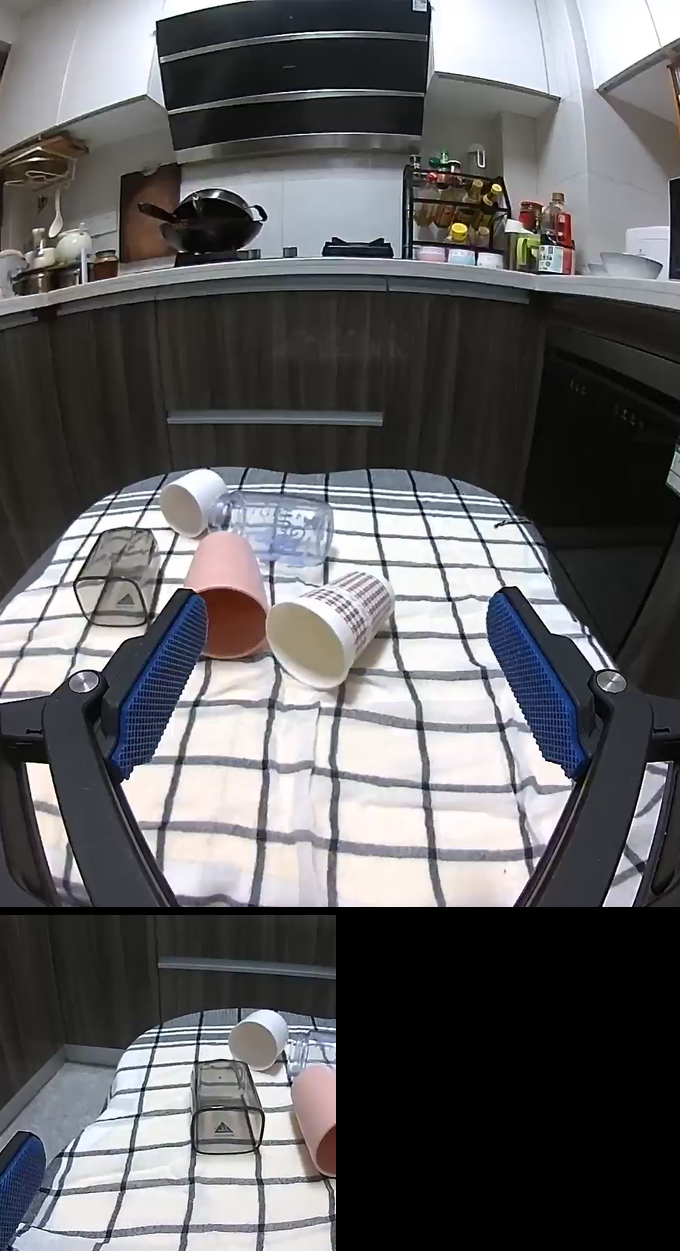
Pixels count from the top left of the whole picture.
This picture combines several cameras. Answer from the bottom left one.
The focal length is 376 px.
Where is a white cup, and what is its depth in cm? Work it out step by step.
Pixel: (259, 1038)
Endpoints: (239, 1060), (282, 1017)
Size in pixels = sqrt((282 - 239)^2 + (1060 - 1017)^2) = 61 px
Real size: about 8.0 cm
Depth = focal length * real size / size in pixels = 376 * 8.0 / 61 = 49.3 cm
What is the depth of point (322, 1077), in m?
0.359
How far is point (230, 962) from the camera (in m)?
1.116
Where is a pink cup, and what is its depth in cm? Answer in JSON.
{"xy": [332, 1124], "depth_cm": 29.1}
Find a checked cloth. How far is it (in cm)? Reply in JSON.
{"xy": [204, 1225], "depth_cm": 27.2}
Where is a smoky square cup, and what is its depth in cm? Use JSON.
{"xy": [225, 1108], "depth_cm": 40.8}
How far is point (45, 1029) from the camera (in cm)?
122.9
